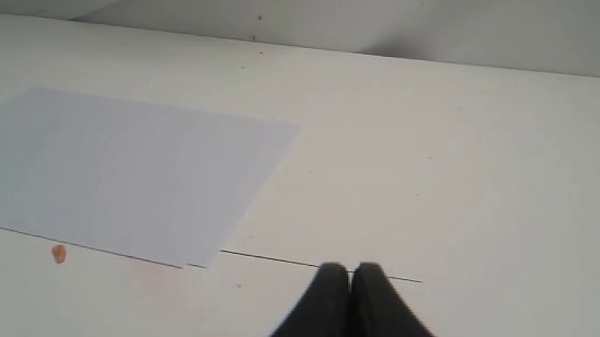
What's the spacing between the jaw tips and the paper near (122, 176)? About 39.0 cm
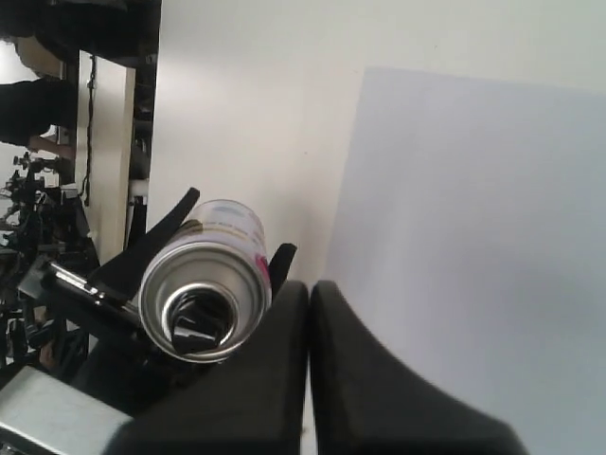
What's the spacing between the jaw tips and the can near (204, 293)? About 8.9 cm
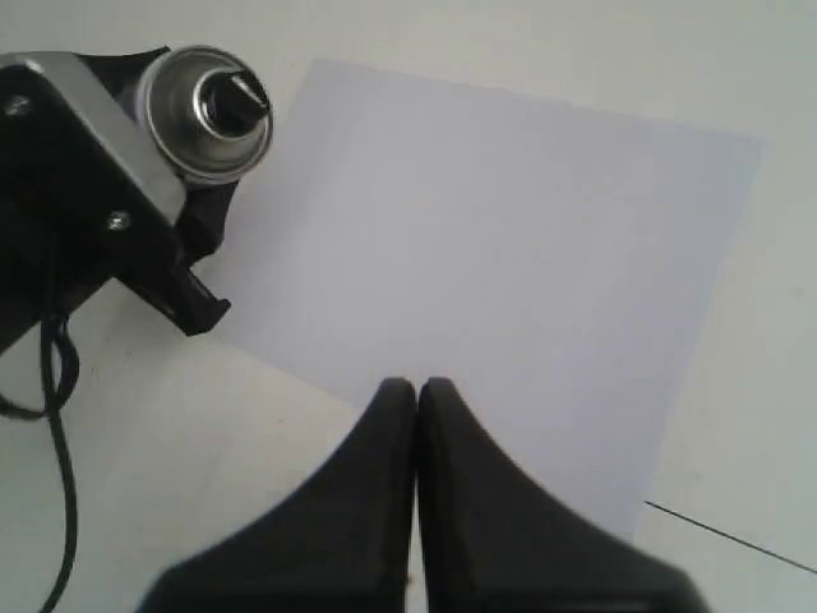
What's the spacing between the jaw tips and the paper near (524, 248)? About 25.7 cm
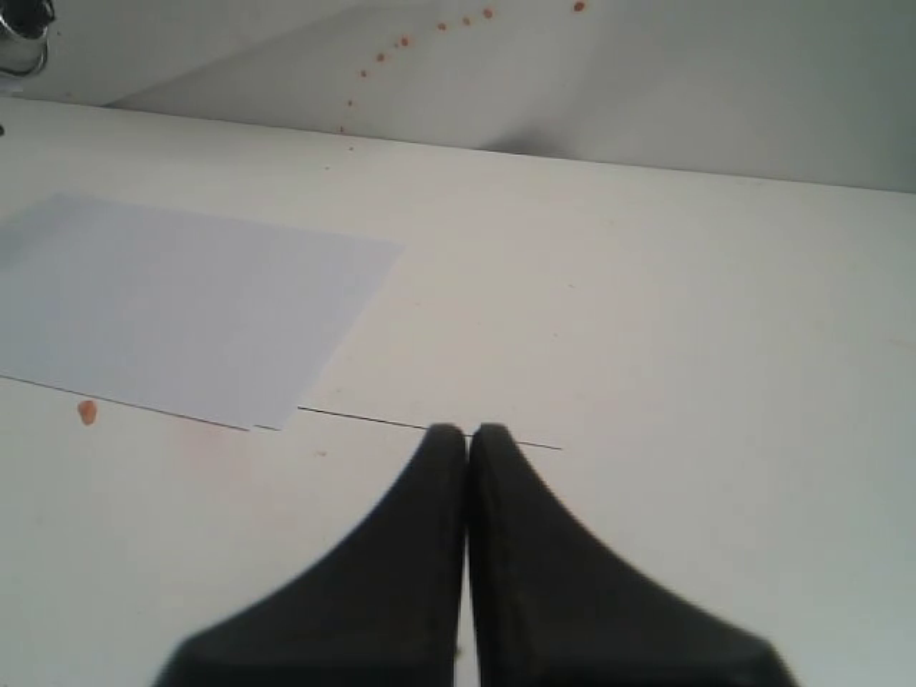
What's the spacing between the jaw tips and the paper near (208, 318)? About 37.4 cm
